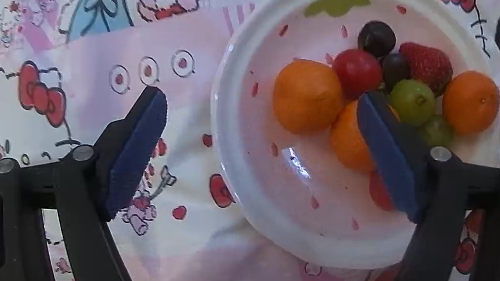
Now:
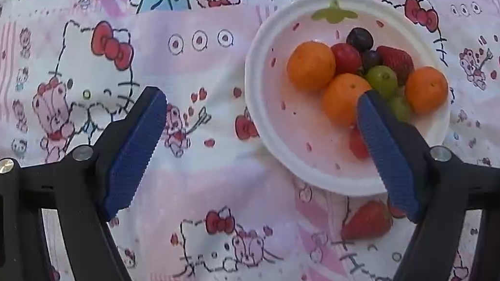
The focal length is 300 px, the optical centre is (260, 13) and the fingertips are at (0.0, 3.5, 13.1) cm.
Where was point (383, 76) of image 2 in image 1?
[416, 100]
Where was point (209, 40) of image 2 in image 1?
[161, 69]
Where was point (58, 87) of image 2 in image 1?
out of view
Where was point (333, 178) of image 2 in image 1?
[349, 247]
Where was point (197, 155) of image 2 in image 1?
[164, 232]
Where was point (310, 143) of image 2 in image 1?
[316, 197]
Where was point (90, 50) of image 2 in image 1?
[19, 102]
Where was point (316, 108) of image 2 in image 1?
[322, 149]
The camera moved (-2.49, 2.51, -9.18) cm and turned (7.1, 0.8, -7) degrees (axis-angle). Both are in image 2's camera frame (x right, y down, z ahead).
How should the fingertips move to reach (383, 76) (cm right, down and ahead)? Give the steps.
In image 1: (416, 100)
Lens distortion: large, but it mostly cancels out here
With the camera's turn undone = (416, 100) rotated by (-7.1, -0.8, 7) degrees = (404, 160)
Parallax in y = 160 - 76 = 84 px
Pixels from centre = 160 - 13 = 147 px
Depth = (focal length * move down - pixels from centre * move ahead) / parallax = (300 * 2.51 - 147 * (-9.18)) / 84 = (753 - (-1349.46)) / 84 = 2102.46 / 84 = 25.0 cm
Right of the camera: about 11.0 cm
Down from the camera: about 5.7 cm
Offset = (right, down, depth) - fingertips = (11.0, 5.7, 25.0) - (0.0, 3.5, 13.1) = (11.0, 2.2, 11.9) cm
Between the fingers? no
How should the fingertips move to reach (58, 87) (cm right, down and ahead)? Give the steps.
In image 1: out of view, so can't triangulate
Estimated depth: about 20.9 cm
Right of the camera: about -17.3 cm
Down from the camera: about 6.3 cm
Offset = (right, down, depth) - fingertips = (-17.3, 6.3, 20.9) - (0.0, 3.5, 13.1) = (-17.3, 2.8, 7.8) cm
Between the fingers? no
